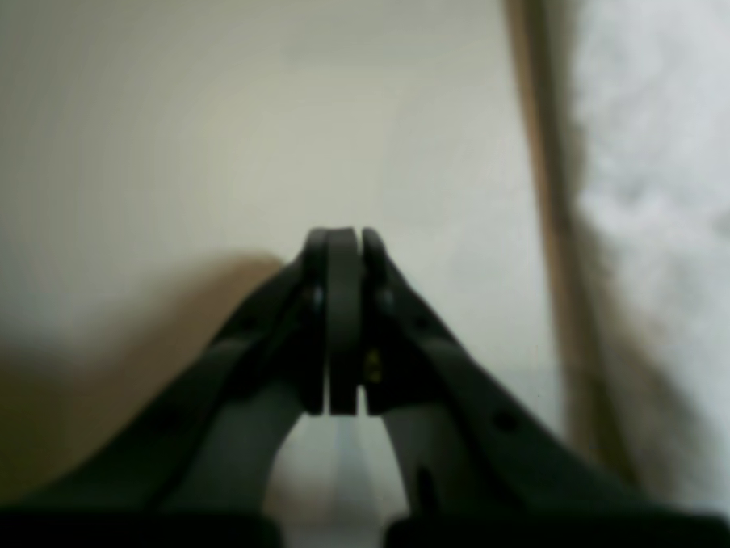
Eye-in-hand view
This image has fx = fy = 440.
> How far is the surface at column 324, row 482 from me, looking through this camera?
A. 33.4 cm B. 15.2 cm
B.
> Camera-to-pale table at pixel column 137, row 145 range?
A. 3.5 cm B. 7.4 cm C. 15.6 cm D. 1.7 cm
C.
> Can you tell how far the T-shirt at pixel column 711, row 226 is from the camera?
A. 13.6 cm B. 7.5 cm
A.
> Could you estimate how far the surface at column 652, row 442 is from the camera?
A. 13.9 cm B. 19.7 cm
A.
